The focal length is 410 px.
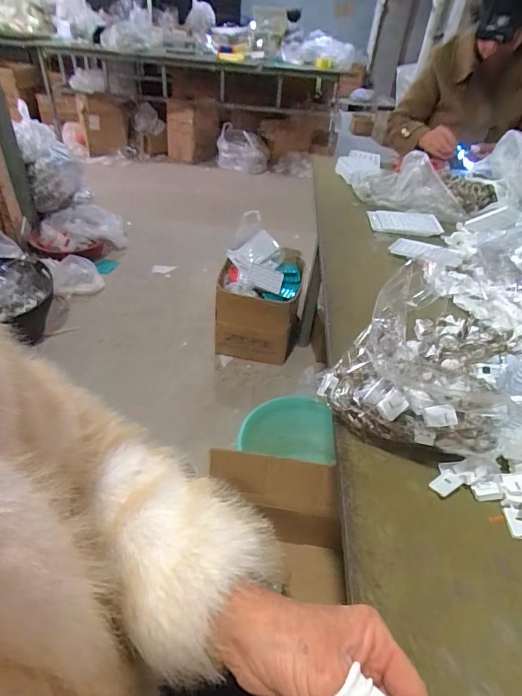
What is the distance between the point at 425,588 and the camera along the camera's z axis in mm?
323

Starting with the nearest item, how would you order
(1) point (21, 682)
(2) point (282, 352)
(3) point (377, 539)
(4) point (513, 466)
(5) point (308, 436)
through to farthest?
(1) point (21, 682) < (3) point (377, 539) < (4) point (513, 466) < (5) point (308, 436) < (2) point (282, 352)

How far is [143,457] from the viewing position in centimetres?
33.2

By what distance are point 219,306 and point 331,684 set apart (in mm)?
1281

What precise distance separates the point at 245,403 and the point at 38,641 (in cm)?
122.3

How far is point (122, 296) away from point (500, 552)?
1741mm

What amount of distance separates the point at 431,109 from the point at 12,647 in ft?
5.749

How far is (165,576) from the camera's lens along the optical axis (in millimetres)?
259

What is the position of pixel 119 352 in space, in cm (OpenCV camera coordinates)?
(-56.2, 1.8, 162.7)

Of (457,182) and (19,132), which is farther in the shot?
(19,132)

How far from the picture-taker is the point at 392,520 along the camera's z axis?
0.367 m

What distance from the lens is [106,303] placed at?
1.830 metres

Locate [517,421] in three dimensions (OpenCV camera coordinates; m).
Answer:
(0.257, 0.074, 0.410)

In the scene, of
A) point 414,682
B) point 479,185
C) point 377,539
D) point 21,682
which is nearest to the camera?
point 21,682

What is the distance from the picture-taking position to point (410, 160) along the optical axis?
0.998 metres

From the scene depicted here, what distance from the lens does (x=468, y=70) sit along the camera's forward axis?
4.356 feet

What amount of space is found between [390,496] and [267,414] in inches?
37.61

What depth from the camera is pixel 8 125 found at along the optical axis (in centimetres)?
172.9

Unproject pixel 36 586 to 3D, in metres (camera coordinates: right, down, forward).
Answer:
(-0.102, 0.108, 0.185)

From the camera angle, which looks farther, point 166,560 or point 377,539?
point 377,539

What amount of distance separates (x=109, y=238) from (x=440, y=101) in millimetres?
1557

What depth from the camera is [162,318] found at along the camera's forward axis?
5.697ft

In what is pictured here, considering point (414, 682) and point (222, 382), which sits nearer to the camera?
point (414, 682)
